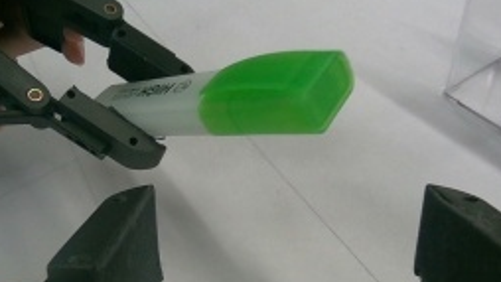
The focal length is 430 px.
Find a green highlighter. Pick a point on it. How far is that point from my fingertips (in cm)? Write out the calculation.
Where the fingertips would meet: at (283, 223), depth ~ 11.2 cm
Green highlighter: at (277, 93), depth ~ 10.8 cm
Ahead = object depth - fingertip depth = 10.8 - 11.2 = -0.4 cm
Right of the fingertips ~ -0.2 cm
Down from the fingertips ~ -3.3 cm
Straight-line distance = sqrt(ahead**2 + right**2 + down**2) = sqrt((-0.4)**2 + (-0.2)**2 + (-3.3)**2) = 3.3 cm
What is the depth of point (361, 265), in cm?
19.0
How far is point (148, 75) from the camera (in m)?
0.17
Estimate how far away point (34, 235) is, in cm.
22.8
